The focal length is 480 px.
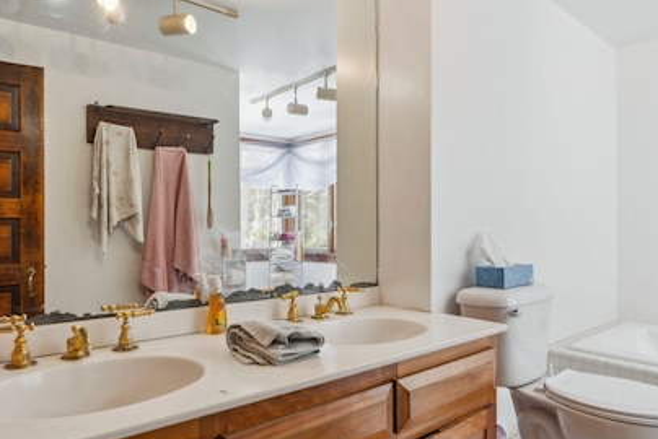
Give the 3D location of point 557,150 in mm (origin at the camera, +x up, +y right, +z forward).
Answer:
(378, 1256, 2636)

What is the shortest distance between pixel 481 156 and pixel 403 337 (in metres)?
0.92

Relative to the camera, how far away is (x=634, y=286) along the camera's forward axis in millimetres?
3151

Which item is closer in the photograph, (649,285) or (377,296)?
(377,296)

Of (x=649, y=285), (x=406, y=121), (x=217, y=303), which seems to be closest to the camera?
(x=217, y=303)

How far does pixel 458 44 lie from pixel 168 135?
1.23 metres

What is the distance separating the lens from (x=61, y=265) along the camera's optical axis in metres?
1.30

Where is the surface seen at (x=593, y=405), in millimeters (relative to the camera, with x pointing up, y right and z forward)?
(-634, 900, 1613)

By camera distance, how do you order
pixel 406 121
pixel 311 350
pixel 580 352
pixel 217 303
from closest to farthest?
pixel 311 350 → pixel 217 303 → pixel 406 121 → pixel 580 352

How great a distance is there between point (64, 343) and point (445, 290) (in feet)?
4.37

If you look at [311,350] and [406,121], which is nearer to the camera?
[311,350]

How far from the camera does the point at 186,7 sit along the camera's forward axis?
5.26 feet

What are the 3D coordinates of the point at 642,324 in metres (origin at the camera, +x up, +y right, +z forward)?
(-0.67, 2.01, 3.04)

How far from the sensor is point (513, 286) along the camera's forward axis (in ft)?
6.30

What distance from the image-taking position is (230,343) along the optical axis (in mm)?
1254

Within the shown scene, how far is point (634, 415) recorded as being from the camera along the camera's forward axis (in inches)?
60.1

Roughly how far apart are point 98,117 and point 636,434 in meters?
1.91

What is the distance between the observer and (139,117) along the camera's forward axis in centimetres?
145

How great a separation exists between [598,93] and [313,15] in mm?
2062

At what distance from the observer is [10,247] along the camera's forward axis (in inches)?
49.0

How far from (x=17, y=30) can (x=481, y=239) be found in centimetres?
174

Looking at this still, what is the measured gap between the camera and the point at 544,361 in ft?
6.43

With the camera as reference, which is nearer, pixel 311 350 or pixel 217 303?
pixel 311 350
